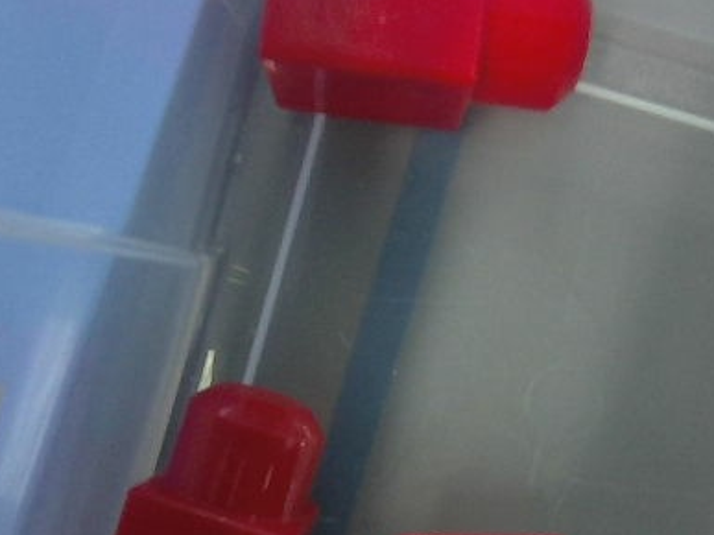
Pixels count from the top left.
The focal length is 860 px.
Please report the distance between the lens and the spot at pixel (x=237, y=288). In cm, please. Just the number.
18.2
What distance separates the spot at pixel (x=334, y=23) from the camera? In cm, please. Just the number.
15.0
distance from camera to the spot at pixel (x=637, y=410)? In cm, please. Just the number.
17.9
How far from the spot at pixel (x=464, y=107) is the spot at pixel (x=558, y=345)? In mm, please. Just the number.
54
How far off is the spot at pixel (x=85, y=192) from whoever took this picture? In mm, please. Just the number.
180
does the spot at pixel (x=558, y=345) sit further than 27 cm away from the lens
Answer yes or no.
no
